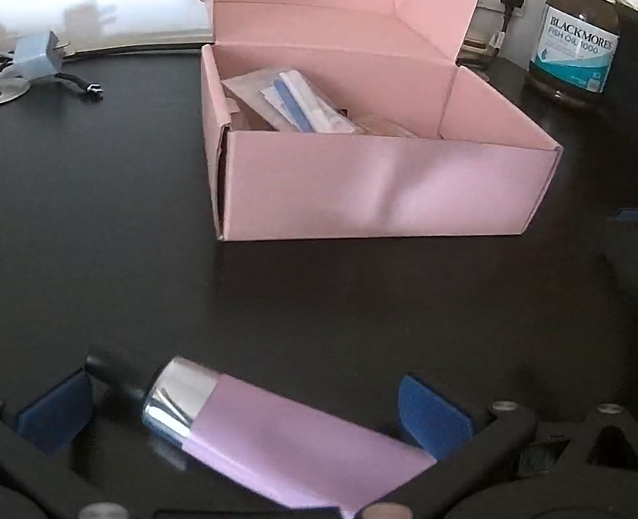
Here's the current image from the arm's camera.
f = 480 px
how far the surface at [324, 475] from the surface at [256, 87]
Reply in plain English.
Somewhere around 19.2cm.
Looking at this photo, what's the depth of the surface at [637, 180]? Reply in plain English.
I'd say 38.8cm.
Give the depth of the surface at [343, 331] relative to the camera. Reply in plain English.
Around 19.0cm.
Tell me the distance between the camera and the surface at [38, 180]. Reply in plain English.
23.2cm from the camera.
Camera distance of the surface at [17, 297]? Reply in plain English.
The depth is 16.9cm.
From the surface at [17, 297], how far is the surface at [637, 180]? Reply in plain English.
Estimated: 49.1cm.
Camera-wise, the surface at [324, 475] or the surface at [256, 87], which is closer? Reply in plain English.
Looks like the surface at [324, 475].
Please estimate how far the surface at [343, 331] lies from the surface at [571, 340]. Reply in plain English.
Somewhere around 11.5cm.
